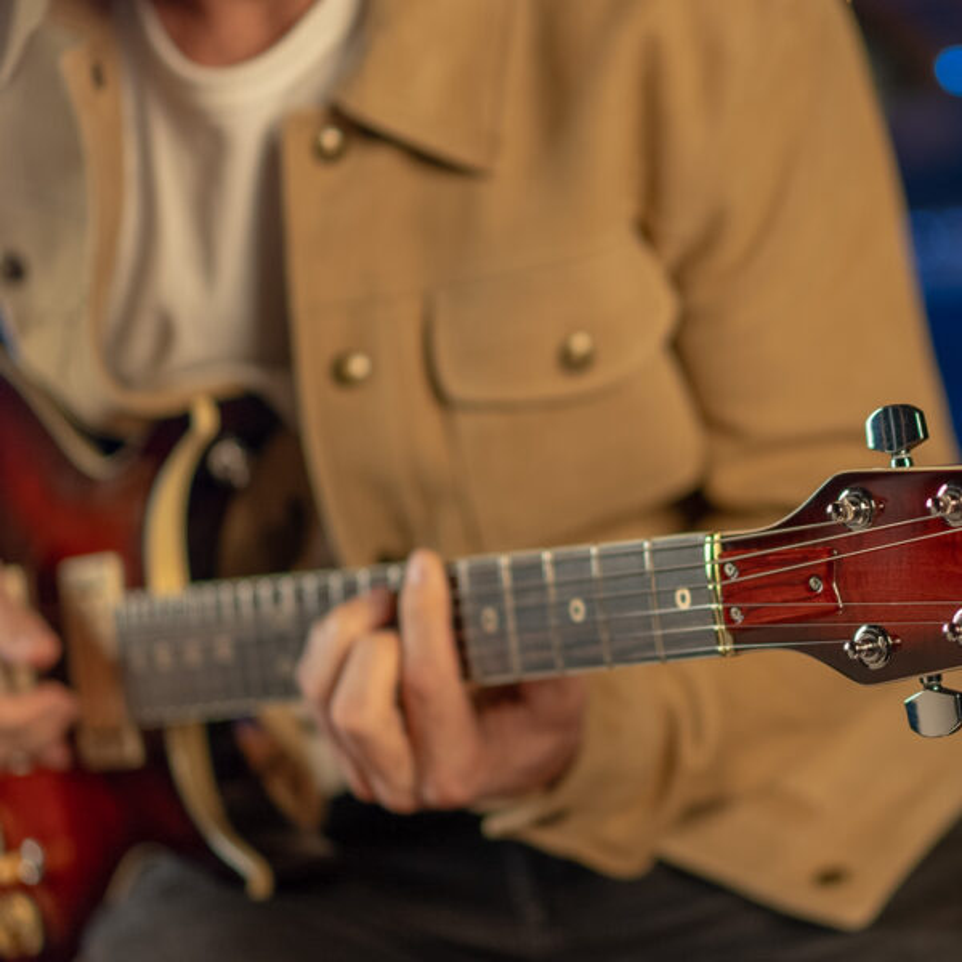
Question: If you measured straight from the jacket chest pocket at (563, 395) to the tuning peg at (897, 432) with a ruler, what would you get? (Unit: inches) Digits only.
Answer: 12.3

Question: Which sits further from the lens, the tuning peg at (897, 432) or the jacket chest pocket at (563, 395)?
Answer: jacket chest pocket

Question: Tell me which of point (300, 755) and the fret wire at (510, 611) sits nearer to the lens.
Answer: fret wire at (510, 611)

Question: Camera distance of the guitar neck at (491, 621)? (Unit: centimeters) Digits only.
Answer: 81.9

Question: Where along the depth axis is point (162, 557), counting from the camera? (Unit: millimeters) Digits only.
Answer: 980

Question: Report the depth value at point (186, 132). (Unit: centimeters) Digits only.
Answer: 90.2

